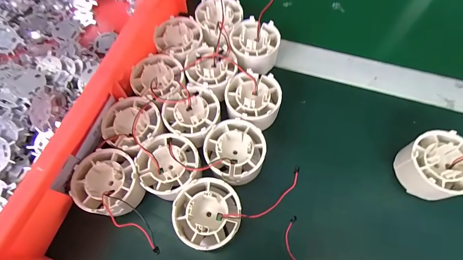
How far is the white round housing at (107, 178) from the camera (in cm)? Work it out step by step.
Edges: (68, 191), (145, 190)
Physical span: about 6.4 cm
Span in pixels = sqrt((145 - 68)^2 + (191 - 190)^2) = 77 px
Focal length: about 260 px
Distance from the camera = focal length * physical span / span in pixels = 260 * 6.4 / 77 = 21.6 cm
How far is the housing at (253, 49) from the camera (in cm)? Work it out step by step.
Edges: (253, 16), (253, 72)
Physical span: about 6.1 cm
Span in pixels = 72 - 16 = 56 px
Distance from the camera = focal length * physical span / span in pixels = 260 * 6.1 / 56 = 28.3 cm
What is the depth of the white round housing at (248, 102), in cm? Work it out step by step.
Edges: (262, 75), (262, 130)
Physical span: about 5.4 cm
Span in pixels = 130 - 75 = 55 px
Distance from the camera = focal length * physical span / span in pixels = 260 * 5.4 / 55 = 25.5 cm
